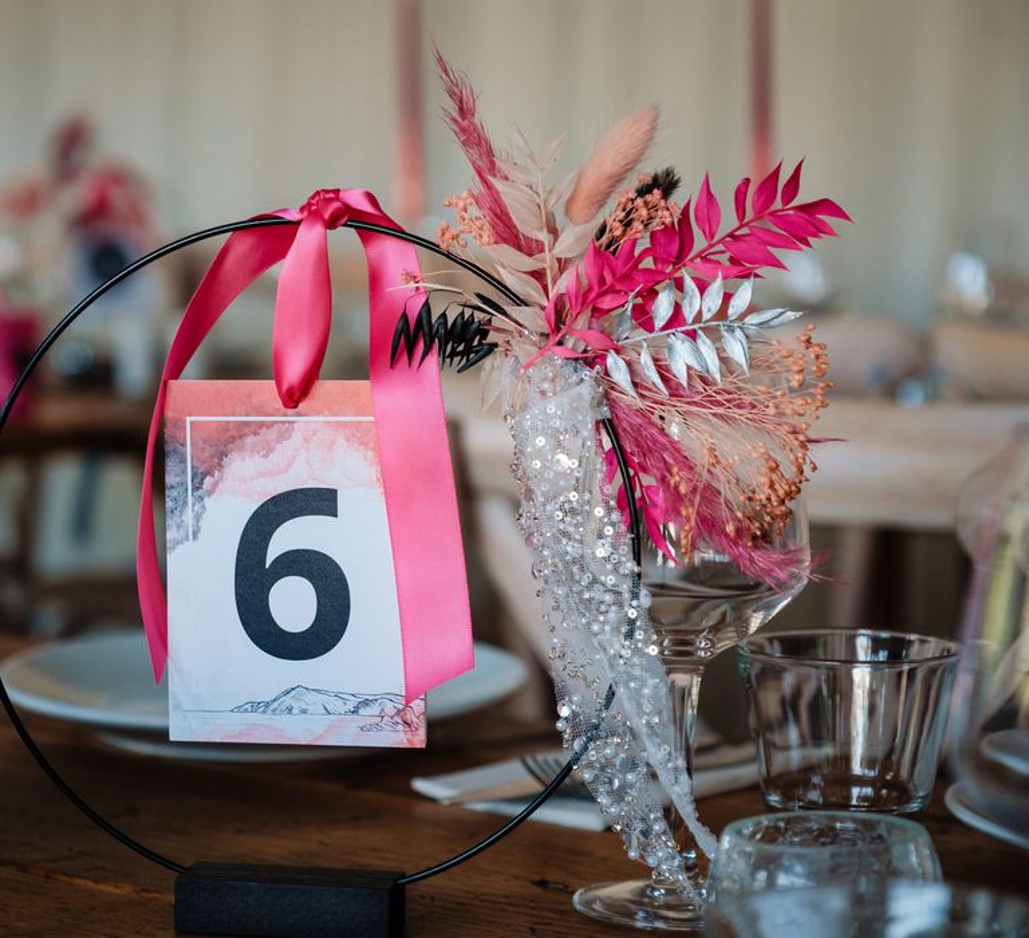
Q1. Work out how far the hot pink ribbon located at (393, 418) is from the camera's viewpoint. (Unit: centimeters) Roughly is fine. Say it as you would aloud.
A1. eighty-one centimetres

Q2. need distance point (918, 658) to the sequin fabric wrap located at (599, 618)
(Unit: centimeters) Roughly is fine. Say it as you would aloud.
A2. eighteen centimetres

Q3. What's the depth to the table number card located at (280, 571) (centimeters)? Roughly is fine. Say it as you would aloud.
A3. eighty-one centimetres

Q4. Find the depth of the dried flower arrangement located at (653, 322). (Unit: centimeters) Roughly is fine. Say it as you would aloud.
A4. seventy-eight centimetres

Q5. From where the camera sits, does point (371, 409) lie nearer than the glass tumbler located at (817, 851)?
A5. no

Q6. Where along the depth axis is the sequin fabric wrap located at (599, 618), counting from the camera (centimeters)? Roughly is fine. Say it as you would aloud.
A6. seventy-eight centimetres

